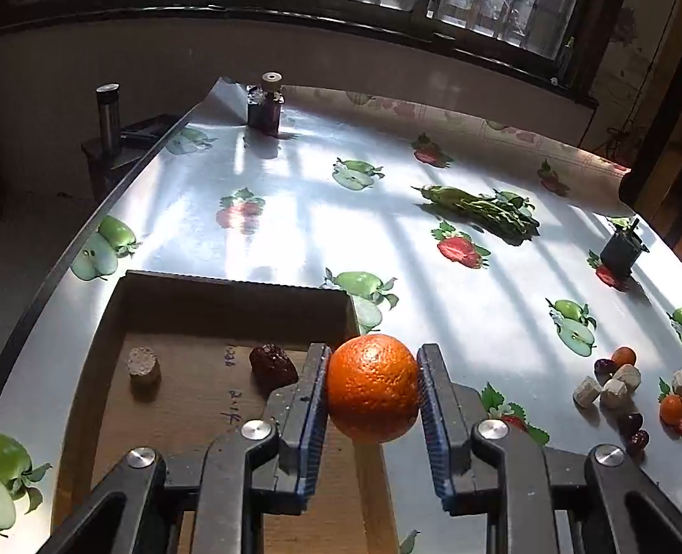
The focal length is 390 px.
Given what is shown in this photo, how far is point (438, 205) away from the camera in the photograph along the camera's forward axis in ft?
1.767

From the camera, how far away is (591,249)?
1.768 ft

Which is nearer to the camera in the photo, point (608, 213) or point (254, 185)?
point (254, 185)

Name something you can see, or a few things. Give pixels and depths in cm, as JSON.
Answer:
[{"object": "pale cork-like chunk", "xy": [145, 365], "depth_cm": 26.5}, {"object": "dark red date", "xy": [269, 362], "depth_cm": 28.4}, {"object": "shallow cardboard box", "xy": [224, 295], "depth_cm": 32.1}]

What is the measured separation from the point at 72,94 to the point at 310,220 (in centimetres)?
141.5

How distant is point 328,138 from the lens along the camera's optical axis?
63.4cm

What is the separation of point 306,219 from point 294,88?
1.140 feet

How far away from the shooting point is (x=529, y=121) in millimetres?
1249

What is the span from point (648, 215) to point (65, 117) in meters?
2.404

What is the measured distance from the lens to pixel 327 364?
4.71 inches

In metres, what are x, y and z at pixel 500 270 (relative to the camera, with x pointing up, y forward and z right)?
(0.006, 0.454, 0.198)

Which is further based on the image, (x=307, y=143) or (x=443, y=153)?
(x=443, y=153)

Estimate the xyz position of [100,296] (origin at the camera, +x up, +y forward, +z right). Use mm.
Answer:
(-21, 311, -224)

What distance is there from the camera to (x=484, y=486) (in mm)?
68

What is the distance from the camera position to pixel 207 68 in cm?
114.2

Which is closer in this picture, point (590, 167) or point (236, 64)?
point (590, 167)

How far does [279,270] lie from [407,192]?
253 millimetres

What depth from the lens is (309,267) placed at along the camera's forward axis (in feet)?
1.318
